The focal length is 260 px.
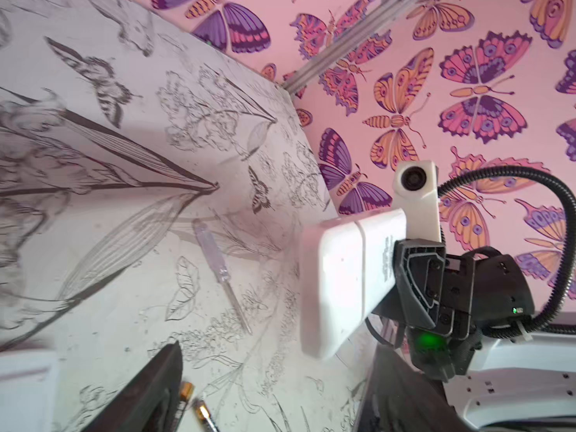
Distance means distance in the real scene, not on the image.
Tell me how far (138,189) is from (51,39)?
16.3cm

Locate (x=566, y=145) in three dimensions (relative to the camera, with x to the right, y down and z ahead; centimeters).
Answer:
(60.1, -14.3, 59.4)

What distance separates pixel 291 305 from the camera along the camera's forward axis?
432mm

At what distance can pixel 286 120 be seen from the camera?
711mm

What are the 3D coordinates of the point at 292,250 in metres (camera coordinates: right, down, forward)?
(0.006, 0.060, 0.494)

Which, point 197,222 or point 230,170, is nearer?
point 197,222

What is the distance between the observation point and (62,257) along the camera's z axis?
20.2cm

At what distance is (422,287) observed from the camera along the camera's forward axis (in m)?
0.212

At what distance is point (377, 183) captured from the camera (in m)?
0.780

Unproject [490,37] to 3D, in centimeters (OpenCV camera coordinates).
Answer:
(46.9, -38.8, 62.3)

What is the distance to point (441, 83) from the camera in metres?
0.677

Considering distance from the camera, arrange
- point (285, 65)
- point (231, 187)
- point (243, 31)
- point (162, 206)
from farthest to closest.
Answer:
point (285, 65) → point (243, 31) → point (231, 187) → point (162, 206)

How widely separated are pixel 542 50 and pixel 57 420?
37.04 inches

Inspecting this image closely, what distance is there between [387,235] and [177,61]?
1.371 feet

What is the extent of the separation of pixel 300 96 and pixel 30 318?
834 millimetres

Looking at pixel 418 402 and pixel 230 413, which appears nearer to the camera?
pixel 418 402

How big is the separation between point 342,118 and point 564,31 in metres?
0.483

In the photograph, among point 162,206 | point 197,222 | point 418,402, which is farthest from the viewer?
point 197,222

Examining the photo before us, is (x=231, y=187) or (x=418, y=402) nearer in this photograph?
(x=418, y=402)

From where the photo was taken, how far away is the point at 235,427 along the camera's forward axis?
0.277 meters

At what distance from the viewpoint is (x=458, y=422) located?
0.063 meters

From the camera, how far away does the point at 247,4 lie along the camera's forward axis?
1.680ft

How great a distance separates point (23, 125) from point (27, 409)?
0.653 ft
